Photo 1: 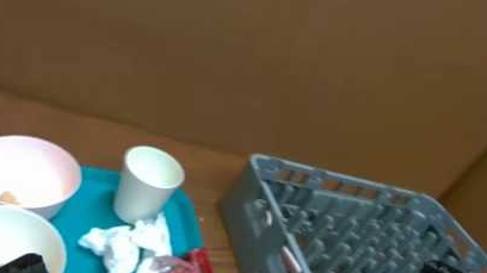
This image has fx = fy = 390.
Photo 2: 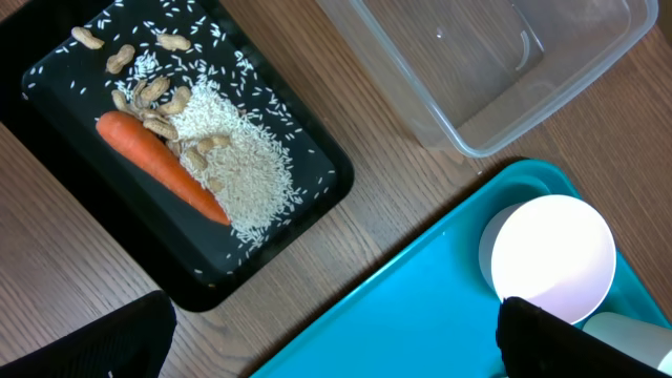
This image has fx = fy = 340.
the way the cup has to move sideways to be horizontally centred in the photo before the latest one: right.
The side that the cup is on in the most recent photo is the right.
